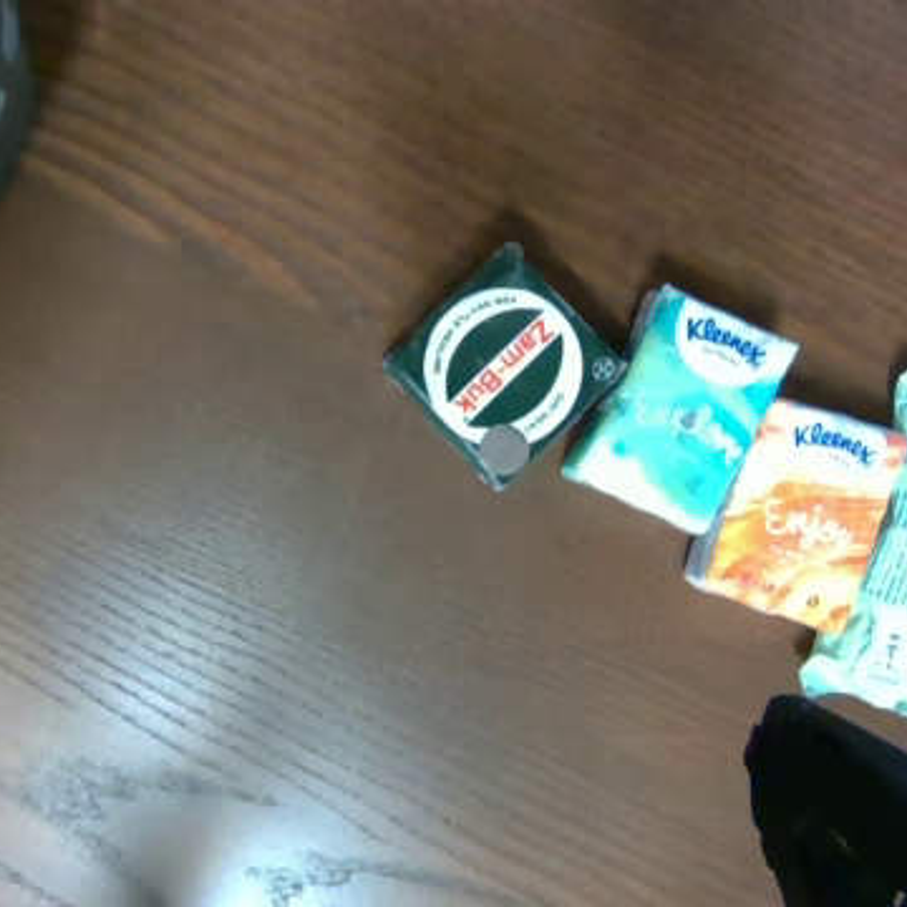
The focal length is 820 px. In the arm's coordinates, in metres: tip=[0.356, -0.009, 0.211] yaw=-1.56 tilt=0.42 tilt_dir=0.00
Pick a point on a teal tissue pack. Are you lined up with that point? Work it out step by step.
Teal tissue pack: at (658, 454)
Spot straight below the gripper: (340, 524)
Error right in the image ≈ 0.108 m
Error up in the image ≈ 0.029 m
Image right, in the arm's axes = (cos(yaw), sin(yaw)) = (cos(-1.56), sin(-1.56)) = (0.011, -1.000)
Image up, in the arm's axes = (-sin(yaw), cos(yaw)) = (1.000, 0.011)
Move = error right × image right + error up × image up = 0.108 × (0.011, -1.000) + 0.029 × (1.000, 0.011) = (0.030, -0.108) m
Target = tip + move = (0.356, -0.009) + (0.030, -0.108) = (0.386, -0.117) m
Distance to move = √(0.030² + (-0.108)²) = 0.112 m
Lined up (within 0.02 m)? 0.112 ≥ 0.02, so no
